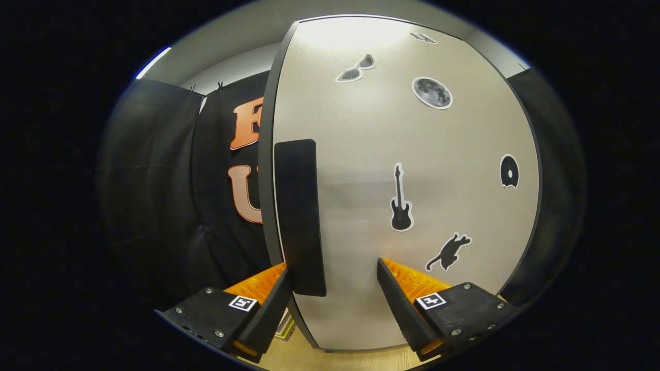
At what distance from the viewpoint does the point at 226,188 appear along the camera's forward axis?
73.2cm

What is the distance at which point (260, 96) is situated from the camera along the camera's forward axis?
678 millimetres

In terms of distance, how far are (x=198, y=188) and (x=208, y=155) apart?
22.2cm

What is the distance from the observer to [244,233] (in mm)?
721

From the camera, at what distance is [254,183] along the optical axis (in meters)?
0.72

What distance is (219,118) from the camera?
71.7 centimetres

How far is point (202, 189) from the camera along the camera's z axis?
2.420ft

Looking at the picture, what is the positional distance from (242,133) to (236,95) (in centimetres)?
32.6

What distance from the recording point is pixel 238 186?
727 millimetres

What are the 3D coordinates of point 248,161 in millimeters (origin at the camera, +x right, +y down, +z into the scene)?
(-406, -168, 718)

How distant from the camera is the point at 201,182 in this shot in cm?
73.7

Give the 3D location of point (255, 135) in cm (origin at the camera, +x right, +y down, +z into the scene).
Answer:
(-37.5, -30.9, 70.0)

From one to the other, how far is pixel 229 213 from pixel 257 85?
80.1cm

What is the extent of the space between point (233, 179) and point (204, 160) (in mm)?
271
